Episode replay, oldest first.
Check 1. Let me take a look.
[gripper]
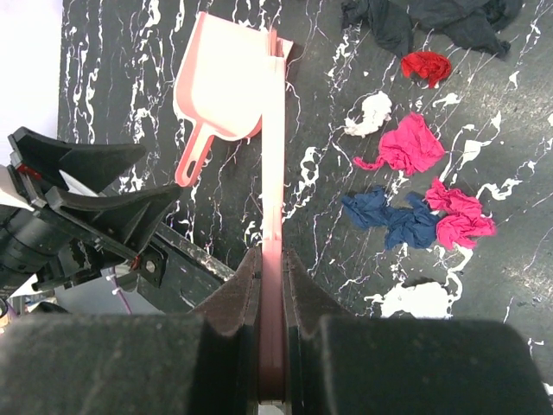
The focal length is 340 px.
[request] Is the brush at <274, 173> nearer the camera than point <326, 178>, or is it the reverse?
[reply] The brush at <274, 173>.
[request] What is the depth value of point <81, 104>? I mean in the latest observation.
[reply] 0.599 m.
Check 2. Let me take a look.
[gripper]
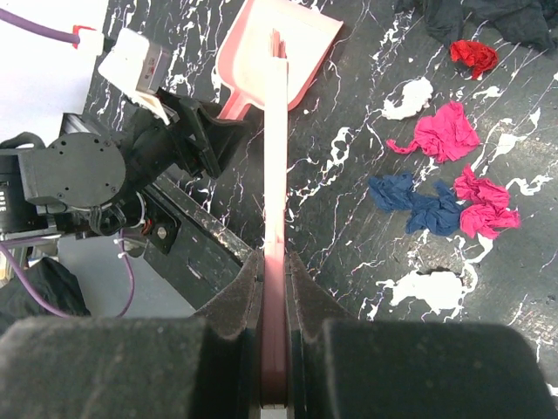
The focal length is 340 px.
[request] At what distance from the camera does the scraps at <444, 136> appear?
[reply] 0.320 m.
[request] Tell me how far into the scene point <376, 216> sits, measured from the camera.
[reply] 0.375 m.
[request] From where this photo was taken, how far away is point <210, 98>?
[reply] 0.495 m.
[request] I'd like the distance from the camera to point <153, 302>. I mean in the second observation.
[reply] 0.610 m.
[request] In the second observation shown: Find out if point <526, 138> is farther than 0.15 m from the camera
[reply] Yes.
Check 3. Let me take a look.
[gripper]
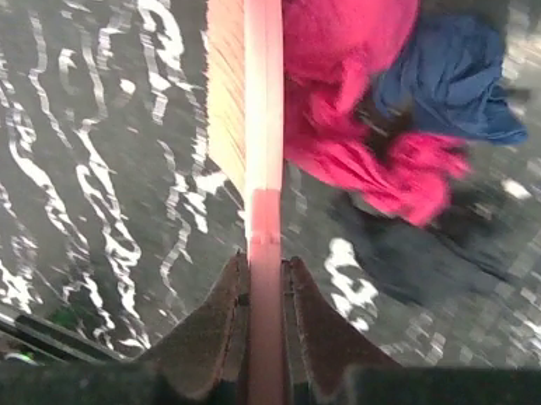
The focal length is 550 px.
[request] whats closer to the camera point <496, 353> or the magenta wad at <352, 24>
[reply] The magenta wad at <352, 24>.
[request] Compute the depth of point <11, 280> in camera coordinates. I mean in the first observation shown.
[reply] 0.305 m.
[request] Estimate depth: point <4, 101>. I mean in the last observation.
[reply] 0.330 m.
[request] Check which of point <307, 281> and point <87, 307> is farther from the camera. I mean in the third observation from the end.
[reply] Point <87, 307>.
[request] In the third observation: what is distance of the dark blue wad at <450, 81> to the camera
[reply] 0.192 m.
